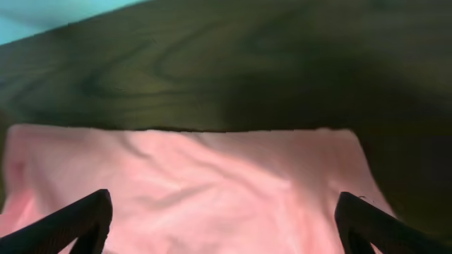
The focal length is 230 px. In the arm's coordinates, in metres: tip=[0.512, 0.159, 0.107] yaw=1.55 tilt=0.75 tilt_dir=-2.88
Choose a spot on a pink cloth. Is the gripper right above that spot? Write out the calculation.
Pink cloth: at (222, 193)
Where the gripper would land: (256, 201)
Error right in the image ≈ -0.031 m
Error up in the image ≈ 0.006 m
Image right, in the arm's axes = (cos(yaw), sin(yaw)) = (cos(1.55), sin(1.55)) = (0.021, 1.000)
Image up, in the arm's axes = (-sin(yaw), cos(yaw)) = (-1.000, 0.021)
Move = error right * image right + error up * image up = -0.031 * (0.021, 1.000) + 0.006 * (-1.000, 0.021) = (-0.007, -0.031) m
New position = tip + move = (0.512, 0.159) + (-0.007, -0.031) = (0.505, 0.128) m
Distance to move = sqrt((-0.007)^2 + (-0.031)^2) = 0.032 m
Lined up (within 0.02 m)? 0.032 >= 0.02, so no
